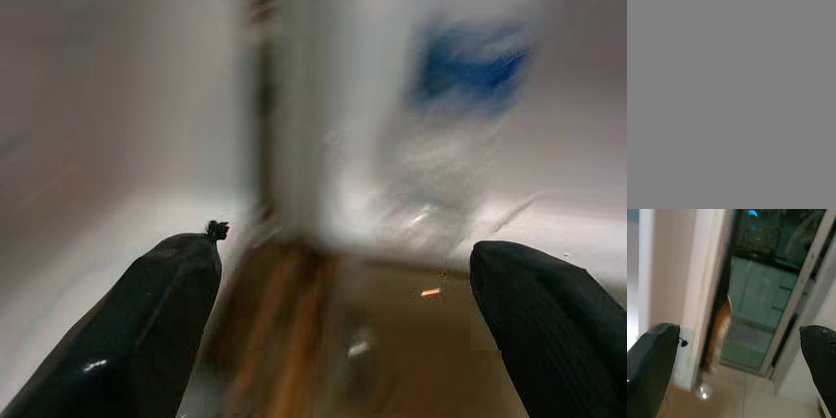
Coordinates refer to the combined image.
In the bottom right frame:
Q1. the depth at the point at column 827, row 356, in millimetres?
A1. 77

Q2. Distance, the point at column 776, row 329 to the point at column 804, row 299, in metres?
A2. 0.243

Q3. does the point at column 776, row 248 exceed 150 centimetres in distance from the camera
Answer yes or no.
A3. no

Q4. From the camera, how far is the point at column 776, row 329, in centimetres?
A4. 111.3

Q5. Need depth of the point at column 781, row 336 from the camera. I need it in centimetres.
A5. 112.1

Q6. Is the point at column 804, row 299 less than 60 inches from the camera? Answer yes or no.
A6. yes

